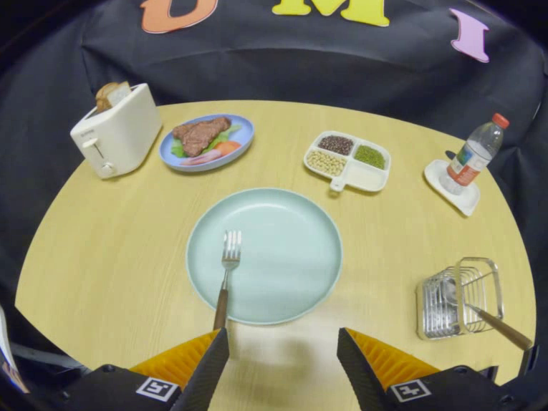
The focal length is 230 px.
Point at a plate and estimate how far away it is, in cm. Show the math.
Location: (286, 258)
Endpoints: (185, 256), (342, 256)
Size in the image = 342 − 185 = 157 px
Physical size ≈ 20.9 cm
Distance from the camera = focal length × physical size ÷ size in the image = 230 × 20.9 ÷ 157 = 30.6 cm
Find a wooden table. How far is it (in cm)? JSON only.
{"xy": [114, 258], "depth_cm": 29.3}
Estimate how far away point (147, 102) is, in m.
0.340
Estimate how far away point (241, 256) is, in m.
0.309
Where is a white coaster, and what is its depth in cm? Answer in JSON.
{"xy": [452, 185], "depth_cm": 38.5}
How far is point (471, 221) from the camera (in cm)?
36.5
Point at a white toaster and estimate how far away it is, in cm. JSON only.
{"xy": [117, 134], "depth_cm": 27.8}
